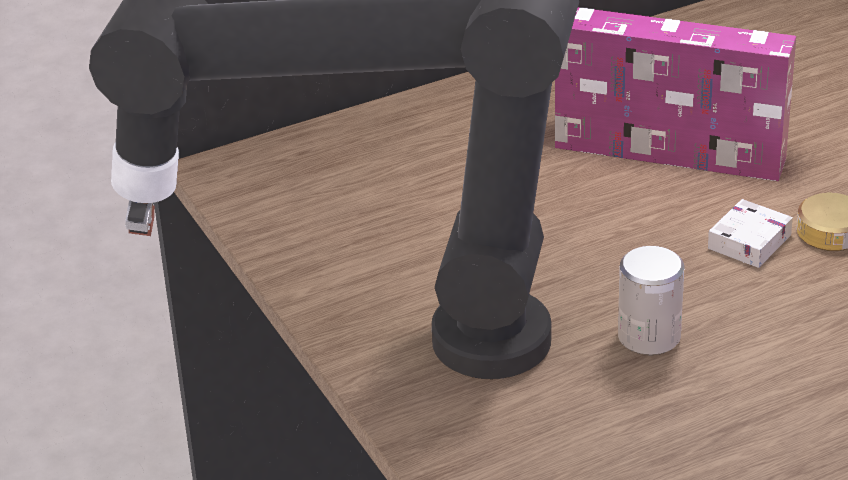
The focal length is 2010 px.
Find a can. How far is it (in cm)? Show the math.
Location: (650, 300)
Edges: (649, 354), (652, 246)
Span in pixels = √((652 − 649)² + (354 − 246)²) = 108 px
True span ≈ 12.6 cm
Distance from the camera = focal length × true span / span in pixels = 2010 × 12.6 / 108 = 234.5 cm
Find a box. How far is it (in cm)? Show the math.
Location: (750, 233)
Edges: (719, 221), (781, 244)
Span in pixels = √((781 − 719)² + (244 − 221)²) = 66 px
True span ≈ 8.1 cm
Distance from the camera = focal length × true span / span in pixels = 2010 × 8.1 / 66 = 246.7 cm
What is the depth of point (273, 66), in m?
2.15
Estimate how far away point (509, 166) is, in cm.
217.7
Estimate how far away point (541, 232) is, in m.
2.33
